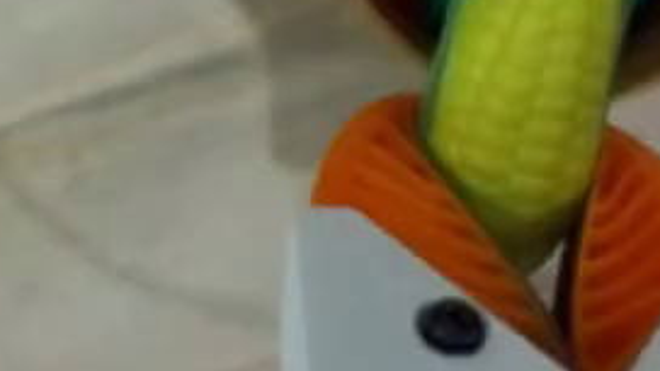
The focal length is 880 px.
Prompt: Along the viewing direction, how far away is the point at (141, 369)?
Response: 0.39 meters.

Prompt: What depth does the camera see the point at (265, 335) at?
Response: 0.39 meters.

Prompt: How far from the camera would you say the point at (217, 64) is?
Response: 0.37 meters.

Prompt: Report the depth value at the point at (93, 18).
Response: 0.36 meters.

Prompt: How far does the point at (185, 255) lie from the point of view of this shot?
Response: 0.38 meters.

Prompt: Depth of the point at (18, 347) from the viewer?
Response: 0.39 meters.

